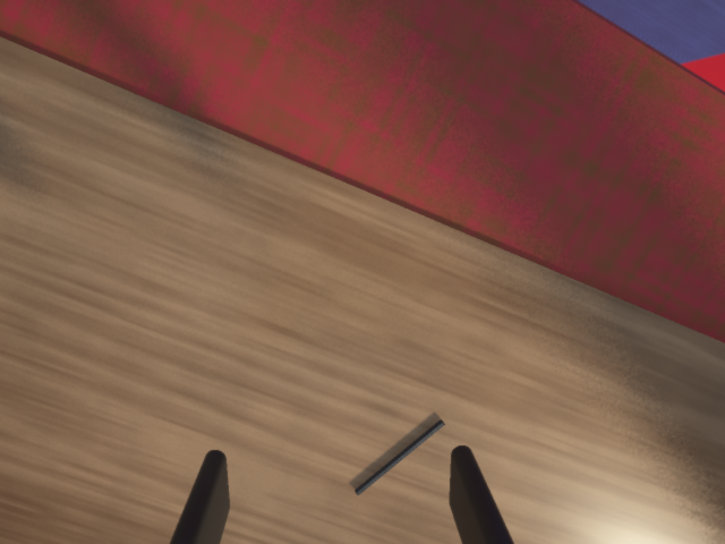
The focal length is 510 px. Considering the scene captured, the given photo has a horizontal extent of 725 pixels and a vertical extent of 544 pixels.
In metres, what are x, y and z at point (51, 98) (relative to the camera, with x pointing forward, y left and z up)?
(0.175, 0.111, 0.062)

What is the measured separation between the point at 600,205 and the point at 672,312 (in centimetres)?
5.7

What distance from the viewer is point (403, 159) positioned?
7.64 inches

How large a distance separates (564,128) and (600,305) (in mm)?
73

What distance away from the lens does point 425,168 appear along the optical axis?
19.6cm

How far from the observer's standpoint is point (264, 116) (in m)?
0.186

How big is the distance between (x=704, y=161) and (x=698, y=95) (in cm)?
2.5

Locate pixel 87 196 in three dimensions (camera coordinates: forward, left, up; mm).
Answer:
(183, 103, 28)

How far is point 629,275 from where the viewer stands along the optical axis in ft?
0.701

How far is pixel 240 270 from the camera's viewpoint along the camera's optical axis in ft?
0.640

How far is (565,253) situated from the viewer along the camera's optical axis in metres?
0.209

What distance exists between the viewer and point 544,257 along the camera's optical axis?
8.21 inches

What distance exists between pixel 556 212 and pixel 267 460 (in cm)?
15.7

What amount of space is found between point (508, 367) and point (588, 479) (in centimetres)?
6.8

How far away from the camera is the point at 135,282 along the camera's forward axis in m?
0.192

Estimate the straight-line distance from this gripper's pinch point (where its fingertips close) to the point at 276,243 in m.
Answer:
0.089

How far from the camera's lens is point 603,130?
199 millimetres

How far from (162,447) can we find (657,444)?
21.4 cm

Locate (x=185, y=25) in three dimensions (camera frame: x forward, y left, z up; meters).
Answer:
(0.176, 0.063, 0.087)
